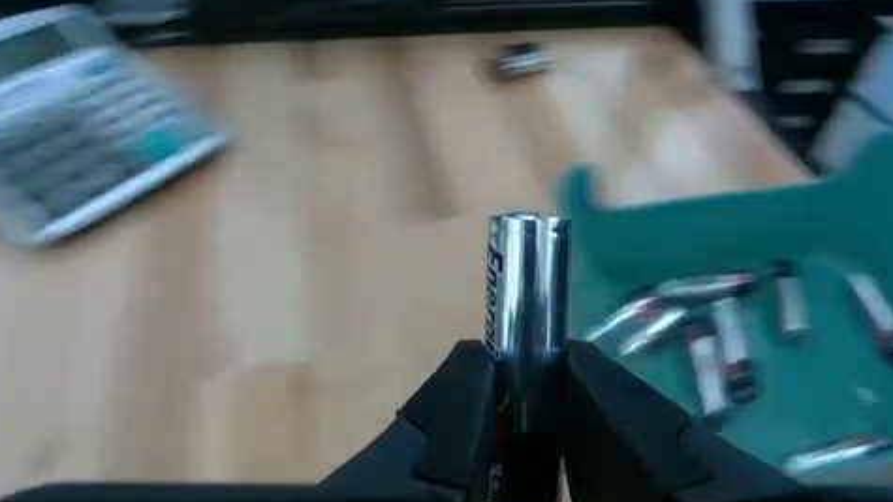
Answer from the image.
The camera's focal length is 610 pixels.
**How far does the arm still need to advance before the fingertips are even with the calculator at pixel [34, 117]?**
roughly 25.2 cm

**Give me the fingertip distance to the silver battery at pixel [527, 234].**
roughly 2.6 cm

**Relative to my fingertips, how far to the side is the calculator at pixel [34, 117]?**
left 25.9 cm

